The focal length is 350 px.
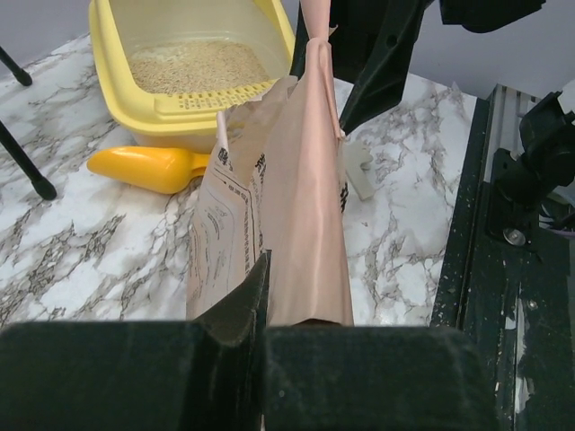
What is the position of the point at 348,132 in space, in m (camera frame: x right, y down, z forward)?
(0.048, -0.072, 0.289)

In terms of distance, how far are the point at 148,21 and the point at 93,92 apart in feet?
0.57

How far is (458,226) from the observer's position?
1.589 feet

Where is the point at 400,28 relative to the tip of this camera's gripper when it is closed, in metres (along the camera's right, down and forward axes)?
(0.088, -0.161, 0.110)

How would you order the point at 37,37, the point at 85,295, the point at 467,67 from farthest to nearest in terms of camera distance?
the point at 467,67
the point at 37,37
the point at 85,295

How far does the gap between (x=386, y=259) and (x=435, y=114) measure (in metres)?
0.34

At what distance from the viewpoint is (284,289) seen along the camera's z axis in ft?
0.29

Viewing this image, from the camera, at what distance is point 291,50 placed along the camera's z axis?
0.48 meters

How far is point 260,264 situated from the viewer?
0.437 feet

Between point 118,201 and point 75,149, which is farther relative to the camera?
point 75,149

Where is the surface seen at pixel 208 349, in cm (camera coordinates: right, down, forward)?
(-1.0, 1.5, 4.1)

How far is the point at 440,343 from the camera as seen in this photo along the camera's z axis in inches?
1.31

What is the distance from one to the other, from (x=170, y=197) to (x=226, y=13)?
0.41m

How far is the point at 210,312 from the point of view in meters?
0.09

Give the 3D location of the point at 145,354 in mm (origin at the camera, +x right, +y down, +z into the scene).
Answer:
(-13, 13, 33)

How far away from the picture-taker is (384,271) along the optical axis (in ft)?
1.40

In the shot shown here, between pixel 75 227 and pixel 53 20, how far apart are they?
1.354 ft

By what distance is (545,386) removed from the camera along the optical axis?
36.6cm

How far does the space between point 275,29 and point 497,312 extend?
0.50 metres

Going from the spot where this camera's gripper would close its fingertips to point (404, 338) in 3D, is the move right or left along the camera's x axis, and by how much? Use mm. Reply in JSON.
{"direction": "right", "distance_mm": 17}

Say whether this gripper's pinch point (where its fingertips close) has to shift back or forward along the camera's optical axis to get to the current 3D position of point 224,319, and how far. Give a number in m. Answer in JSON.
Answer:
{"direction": "back", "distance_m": 0.067}

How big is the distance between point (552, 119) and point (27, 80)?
730mm

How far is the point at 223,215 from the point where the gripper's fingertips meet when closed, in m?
0.09

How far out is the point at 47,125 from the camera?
49.1 centimetres

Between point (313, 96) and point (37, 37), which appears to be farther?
point (37, 37)

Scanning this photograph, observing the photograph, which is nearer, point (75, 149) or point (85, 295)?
point (85, 295)

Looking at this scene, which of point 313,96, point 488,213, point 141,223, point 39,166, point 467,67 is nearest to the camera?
point 313,96
